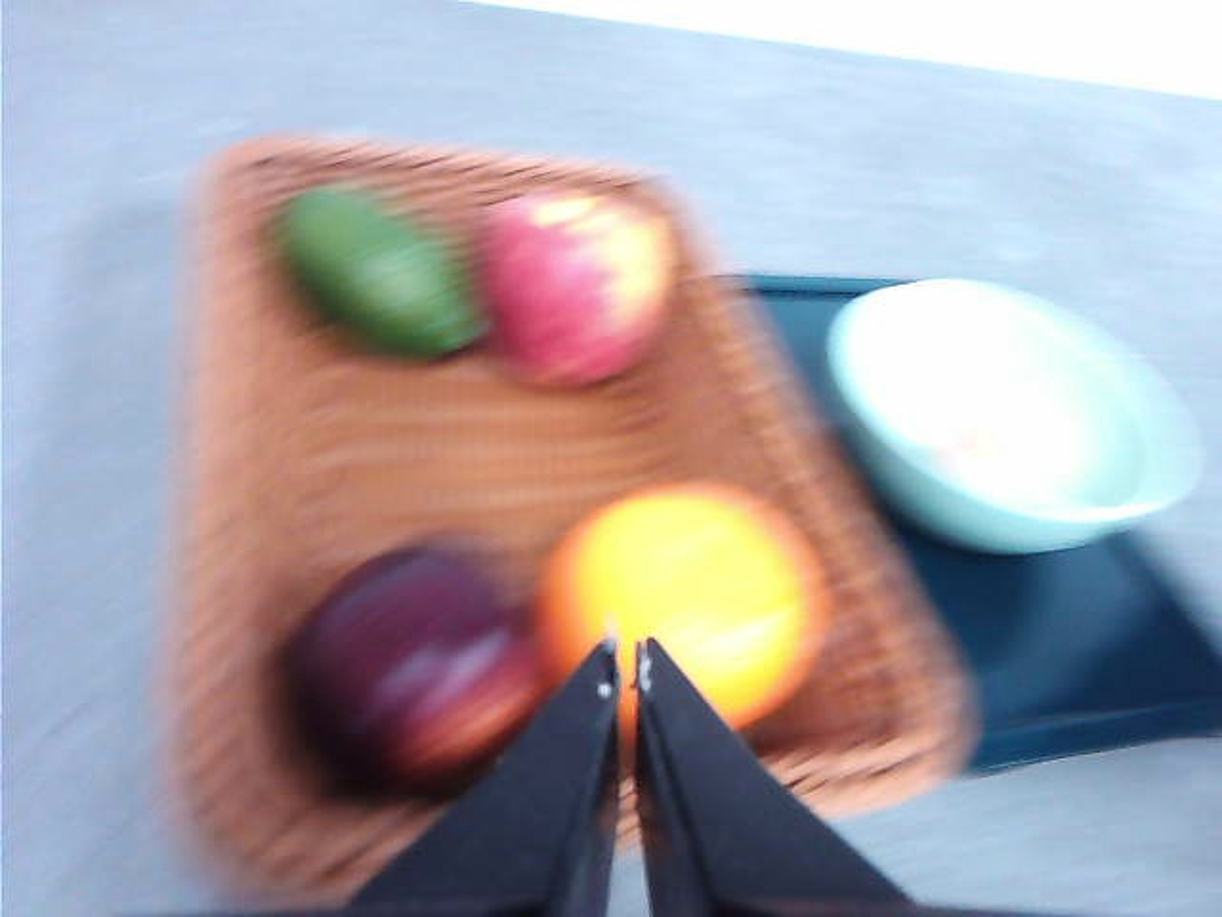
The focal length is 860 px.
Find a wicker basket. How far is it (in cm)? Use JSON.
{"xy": [333, 453], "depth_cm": 31.5}
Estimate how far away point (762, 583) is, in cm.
24.4
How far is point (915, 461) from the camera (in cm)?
32.5
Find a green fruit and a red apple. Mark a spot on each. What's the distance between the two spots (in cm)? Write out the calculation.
Green fruit: at (375, 272), depth ~ 31.8 cm
Red apple: at (575, 268), depth ~ 31.9 cm
Difference in the image plane ~ 7.3 cm
Depth difference = 31.9 - 31.8 = 0.1 cm
Total distance = sqrt(difference in the image plane**2 + depth difference**2) = sqrt(7.3**2 + 0.1**2) = 7.3 cm
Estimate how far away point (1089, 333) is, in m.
0.521
